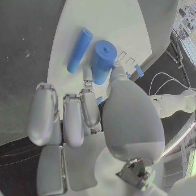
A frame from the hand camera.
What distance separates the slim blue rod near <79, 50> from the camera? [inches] 3.1
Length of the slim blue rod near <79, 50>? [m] 0.049
